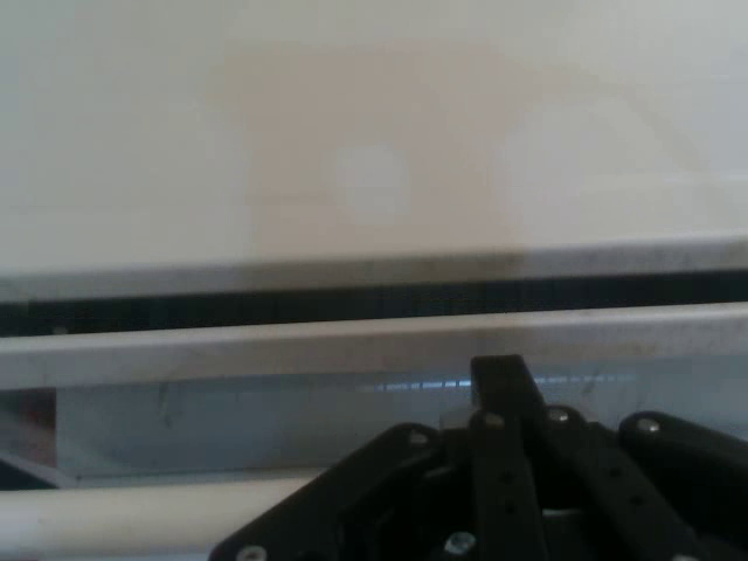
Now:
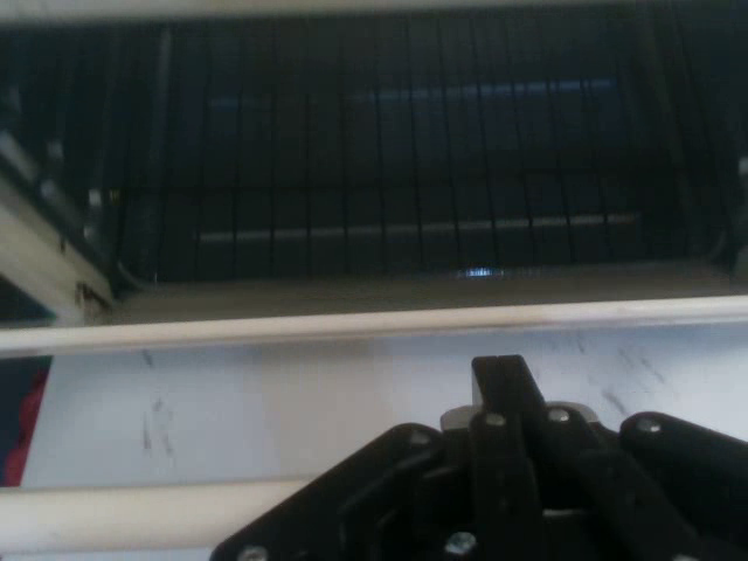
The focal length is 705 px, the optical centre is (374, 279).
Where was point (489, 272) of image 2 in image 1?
hidden
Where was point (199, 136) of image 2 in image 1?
hidden
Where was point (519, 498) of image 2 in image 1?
on the gripper
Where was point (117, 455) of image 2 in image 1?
out of view
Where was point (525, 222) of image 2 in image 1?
hidden
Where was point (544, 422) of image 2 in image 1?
on the gripper
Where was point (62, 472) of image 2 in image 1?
out of view
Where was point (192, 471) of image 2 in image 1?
out of view
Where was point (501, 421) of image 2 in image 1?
on the gripper
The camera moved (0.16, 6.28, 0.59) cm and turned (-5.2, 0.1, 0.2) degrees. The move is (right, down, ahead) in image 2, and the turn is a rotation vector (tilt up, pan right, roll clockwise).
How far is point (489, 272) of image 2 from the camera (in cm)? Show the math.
Match in image 1: hidden, so can't triangulate
Depth by eye ≈ 44.9 cm
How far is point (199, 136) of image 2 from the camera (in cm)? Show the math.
Match in image 1: hidden, so can't triangulate
Depth by eye ≈ 49.9 cm
